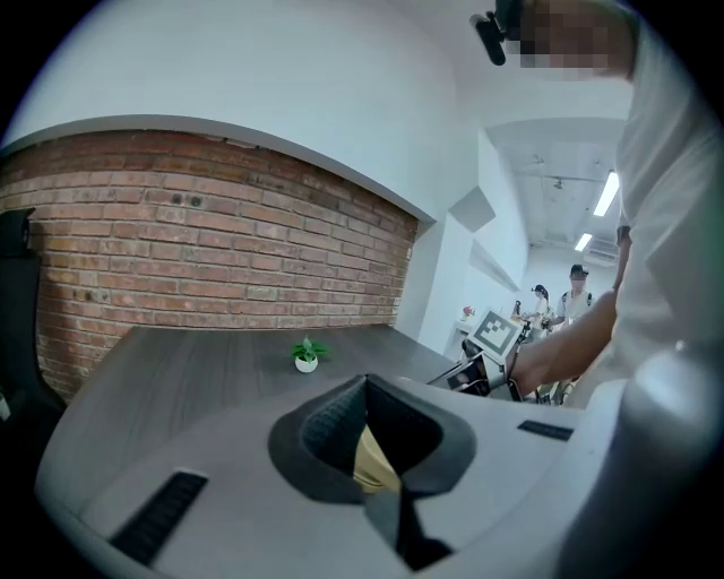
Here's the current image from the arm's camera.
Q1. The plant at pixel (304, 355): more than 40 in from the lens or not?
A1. no

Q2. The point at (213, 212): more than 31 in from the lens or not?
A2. no

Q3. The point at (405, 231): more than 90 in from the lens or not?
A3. no

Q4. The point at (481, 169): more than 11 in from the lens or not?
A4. yes

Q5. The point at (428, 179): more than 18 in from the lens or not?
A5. yes

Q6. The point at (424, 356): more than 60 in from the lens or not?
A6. no

